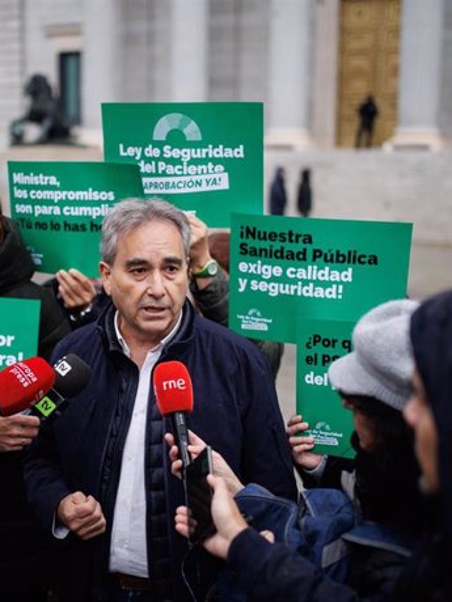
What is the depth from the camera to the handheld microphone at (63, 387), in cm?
219.1
